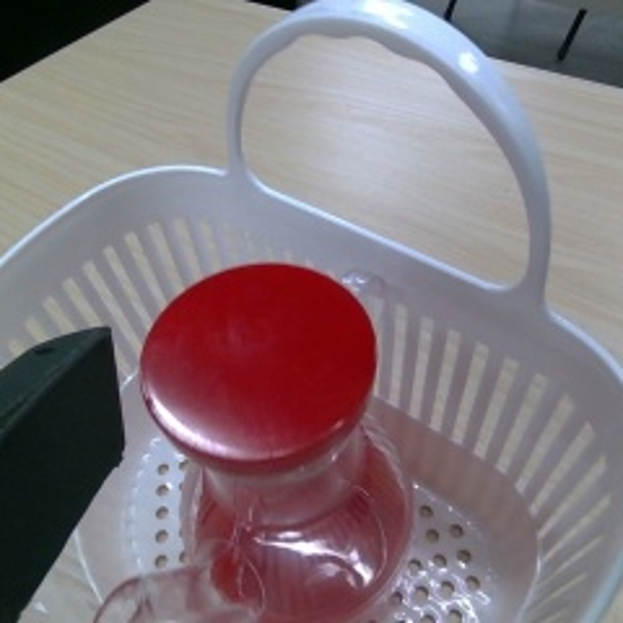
quick one: x, y, z of the red lid from the camera in inches? axes x forward, y right, z down.
Answer:
(4.1, -0.5, 0.3)
